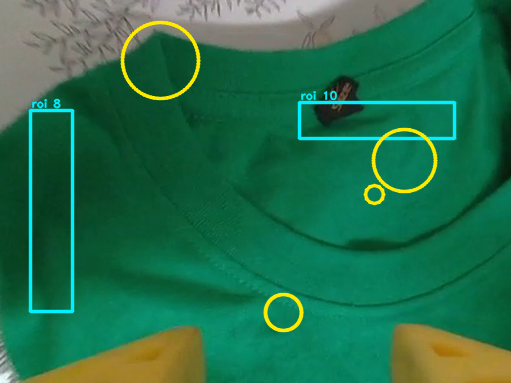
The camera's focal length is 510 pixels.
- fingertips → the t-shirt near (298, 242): 72 millimeters
